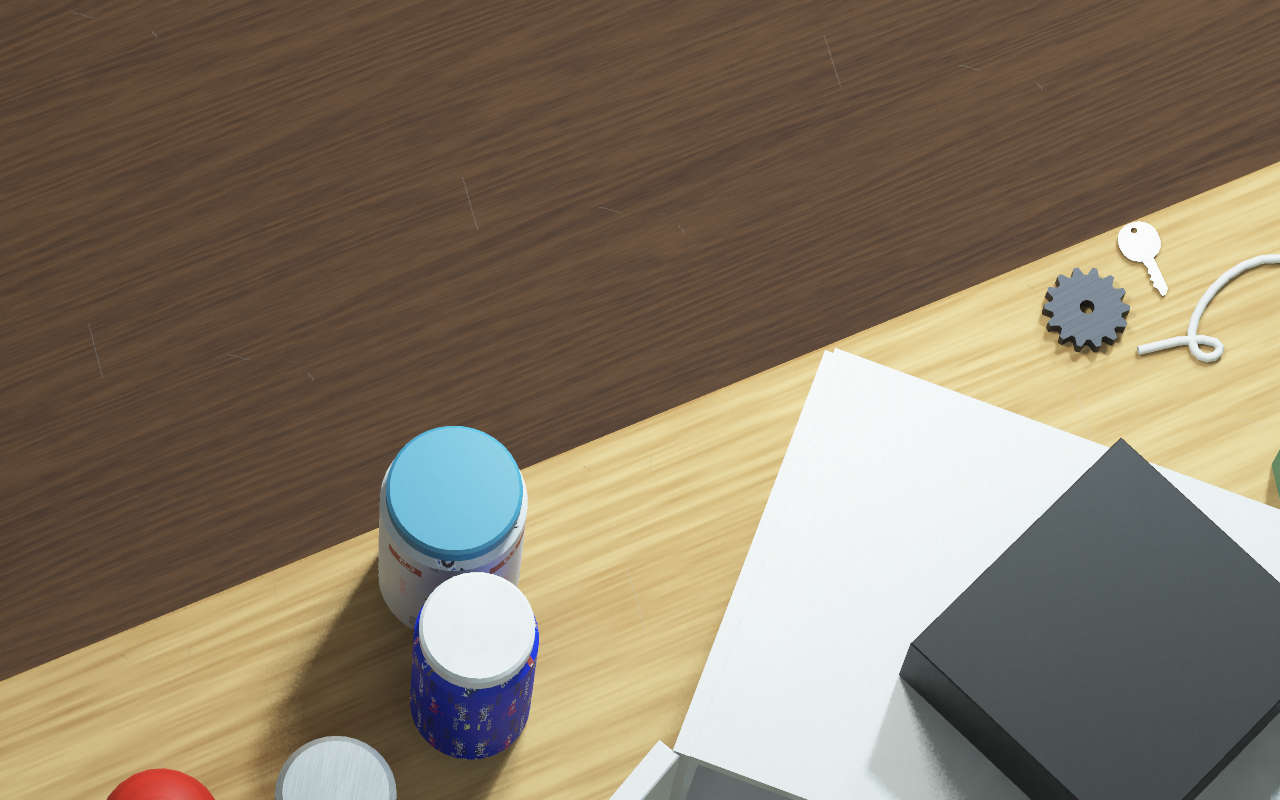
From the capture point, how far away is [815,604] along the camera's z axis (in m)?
2.565

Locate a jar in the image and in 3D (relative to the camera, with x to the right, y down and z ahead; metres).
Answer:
(448, 516), at (-0.105, 0.064, 2.612)

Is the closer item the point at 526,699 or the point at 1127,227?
the point at 526,699

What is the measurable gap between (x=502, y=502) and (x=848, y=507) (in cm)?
19.2

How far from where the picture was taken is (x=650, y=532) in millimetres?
2774

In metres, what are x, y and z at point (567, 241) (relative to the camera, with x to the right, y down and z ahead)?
(-0.057, -0.124, 3.716)

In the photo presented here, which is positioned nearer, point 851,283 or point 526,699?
point 526,699

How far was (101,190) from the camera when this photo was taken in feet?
12.164

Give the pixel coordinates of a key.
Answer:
(1142, 250)

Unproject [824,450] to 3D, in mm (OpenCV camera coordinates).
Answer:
(101, 28, 2597)

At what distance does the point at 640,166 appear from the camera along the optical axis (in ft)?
12.279

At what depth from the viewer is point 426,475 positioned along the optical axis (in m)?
2.620

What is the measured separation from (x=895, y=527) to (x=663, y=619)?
0.221m

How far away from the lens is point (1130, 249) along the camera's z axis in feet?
9.359

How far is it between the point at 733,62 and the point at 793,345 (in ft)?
0.803

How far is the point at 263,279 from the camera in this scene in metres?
3.690

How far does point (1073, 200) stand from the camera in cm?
375.5

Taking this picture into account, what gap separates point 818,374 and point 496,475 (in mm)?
186
